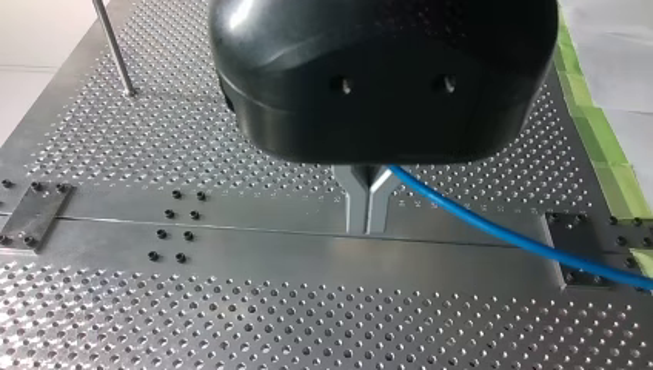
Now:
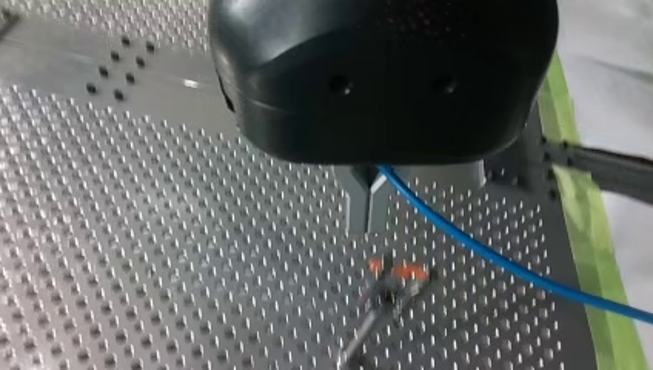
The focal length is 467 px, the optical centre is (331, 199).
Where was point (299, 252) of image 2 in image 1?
out of view
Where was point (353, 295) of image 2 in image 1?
out of view
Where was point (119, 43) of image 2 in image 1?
[171, 199]
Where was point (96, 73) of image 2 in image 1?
[155, 236]
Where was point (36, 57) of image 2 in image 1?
[96, 231]
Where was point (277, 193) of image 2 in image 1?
[355, 341]
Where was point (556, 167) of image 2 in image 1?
[635, 252]
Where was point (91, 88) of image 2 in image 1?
[153, 255]
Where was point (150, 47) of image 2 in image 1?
[201, 196]
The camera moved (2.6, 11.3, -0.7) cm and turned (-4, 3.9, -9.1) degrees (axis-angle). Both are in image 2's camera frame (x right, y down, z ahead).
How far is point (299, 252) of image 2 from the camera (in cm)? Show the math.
Same point in image 1: out of view, so can't triangulate
Depth: about 43.9 cm
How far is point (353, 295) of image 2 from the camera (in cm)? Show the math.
Same point in image 1: out of view, so can't triangulate
Depth: about 42.4 cm
